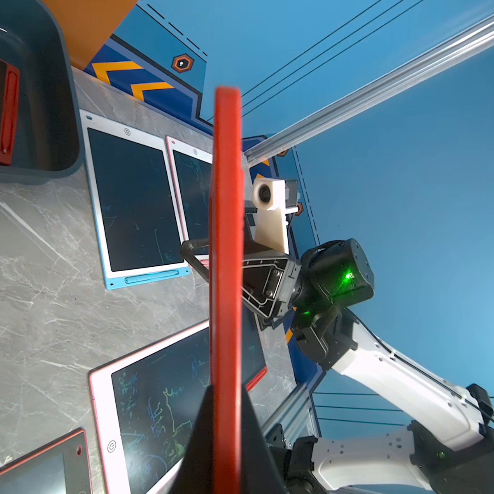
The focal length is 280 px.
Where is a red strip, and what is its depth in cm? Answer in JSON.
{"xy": [226, 213], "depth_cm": 5.6}
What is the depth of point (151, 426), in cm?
42.5
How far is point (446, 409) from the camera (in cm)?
35.3
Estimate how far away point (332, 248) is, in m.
0.36
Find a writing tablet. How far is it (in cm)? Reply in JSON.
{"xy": [135, 210], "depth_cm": 50.0}
